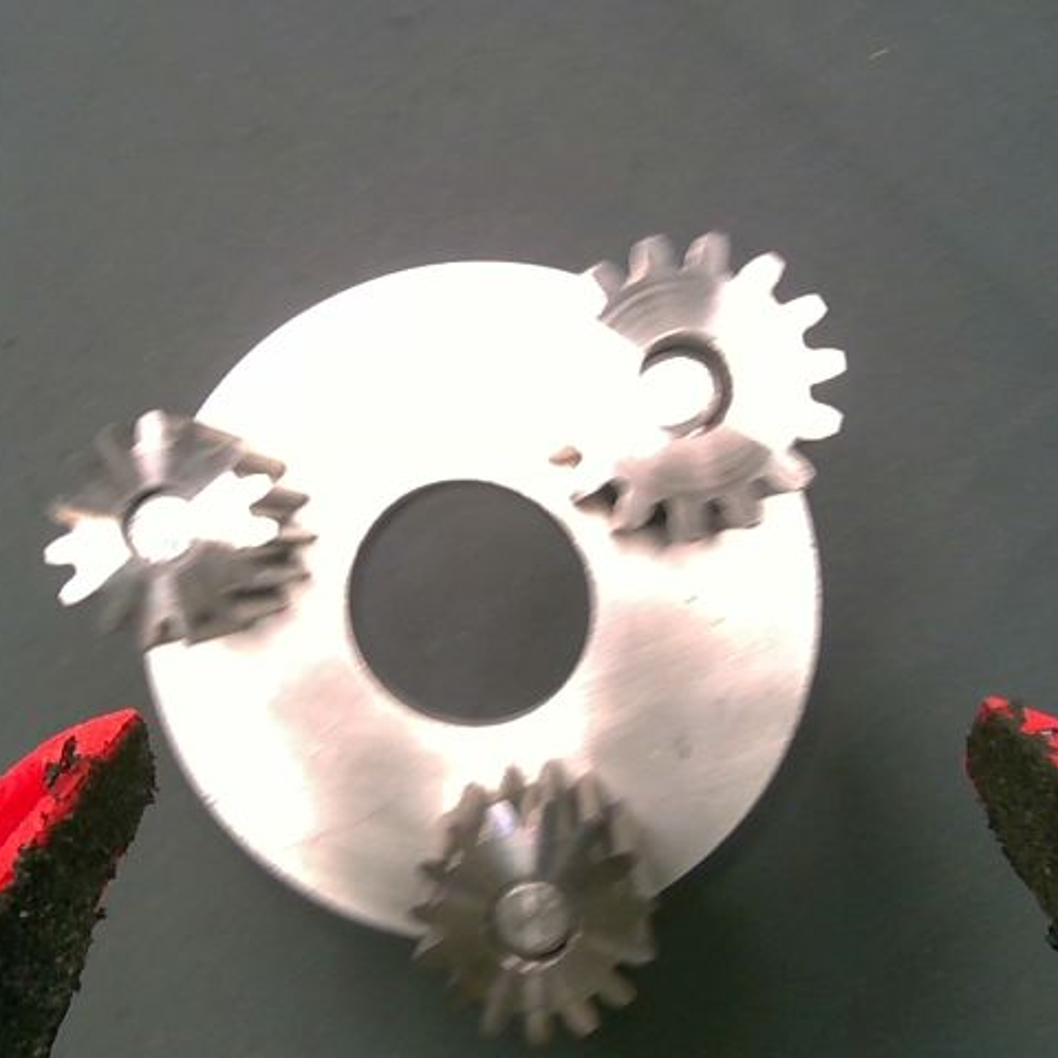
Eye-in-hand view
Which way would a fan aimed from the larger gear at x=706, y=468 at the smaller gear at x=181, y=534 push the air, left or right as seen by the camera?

Left.

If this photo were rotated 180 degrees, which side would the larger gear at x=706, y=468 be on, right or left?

Left.

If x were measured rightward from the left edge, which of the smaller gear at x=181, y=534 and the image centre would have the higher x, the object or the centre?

The centre.

